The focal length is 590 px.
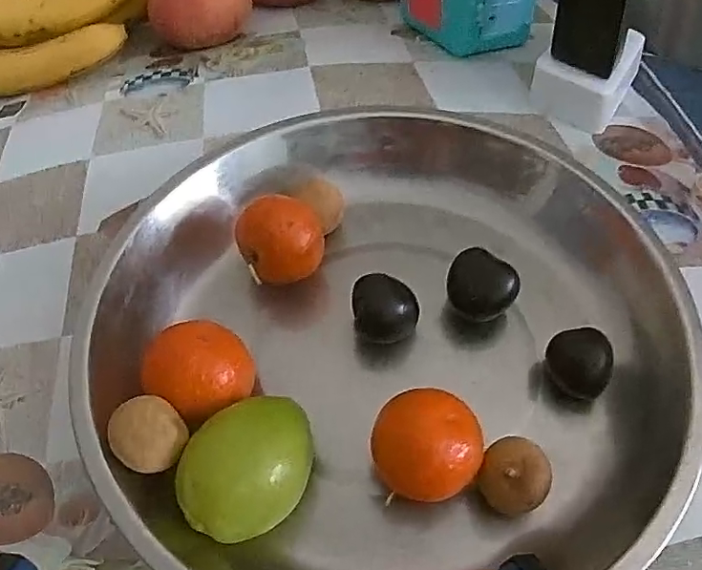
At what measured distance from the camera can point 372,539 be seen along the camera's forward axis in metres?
0.178

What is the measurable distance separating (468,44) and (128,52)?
24.1 centimetres

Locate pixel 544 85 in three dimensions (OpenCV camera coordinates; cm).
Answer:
(11.4, -11.9, 31.7)

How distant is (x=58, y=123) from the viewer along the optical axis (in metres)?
0.332

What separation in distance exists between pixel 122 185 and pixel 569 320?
0.226 metres

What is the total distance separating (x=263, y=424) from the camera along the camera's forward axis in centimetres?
17.3

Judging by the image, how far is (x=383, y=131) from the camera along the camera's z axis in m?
0.269

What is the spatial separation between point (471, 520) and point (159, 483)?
4.15 inches

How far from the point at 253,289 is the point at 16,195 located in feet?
0.543

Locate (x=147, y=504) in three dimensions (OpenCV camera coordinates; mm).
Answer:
(-62, 66, 162)

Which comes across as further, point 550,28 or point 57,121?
point 550,28

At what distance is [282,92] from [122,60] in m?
0.143

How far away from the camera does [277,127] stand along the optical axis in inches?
10.34

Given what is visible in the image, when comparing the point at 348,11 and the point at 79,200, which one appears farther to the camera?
the point at 348,11

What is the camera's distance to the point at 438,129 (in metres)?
0.266

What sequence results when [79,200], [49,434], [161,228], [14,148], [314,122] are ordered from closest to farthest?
[49,434] → [161,228] → [314,122] → [79,200] → [14,148]

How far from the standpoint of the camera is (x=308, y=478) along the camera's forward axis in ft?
0.630

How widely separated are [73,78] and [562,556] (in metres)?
0.416

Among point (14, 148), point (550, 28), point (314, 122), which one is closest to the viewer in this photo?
point (314, 122)

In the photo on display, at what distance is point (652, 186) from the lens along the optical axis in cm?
28.8

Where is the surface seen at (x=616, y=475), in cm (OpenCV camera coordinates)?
(9.6, 6.2, 18.4)

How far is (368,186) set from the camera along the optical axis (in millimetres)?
274

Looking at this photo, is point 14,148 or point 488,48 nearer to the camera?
point 14,148
